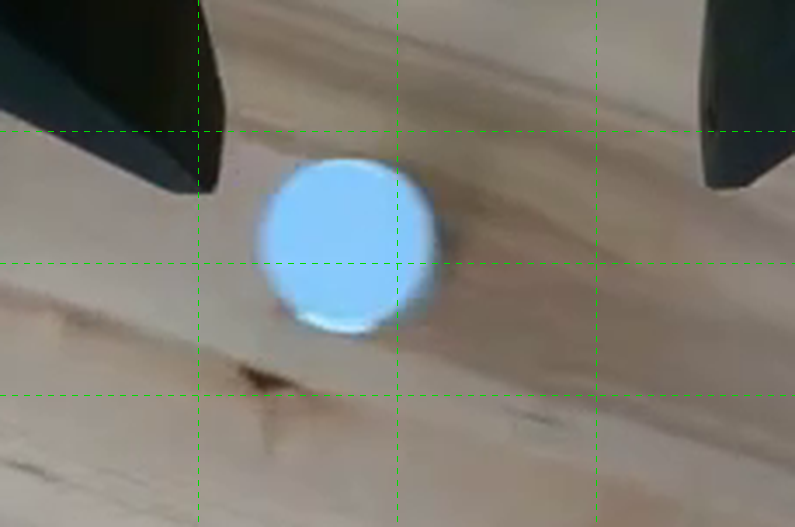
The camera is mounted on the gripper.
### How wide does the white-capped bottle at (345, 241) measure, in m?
0.03 m

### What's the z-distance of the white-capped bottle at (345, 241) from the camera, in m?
0.18 m

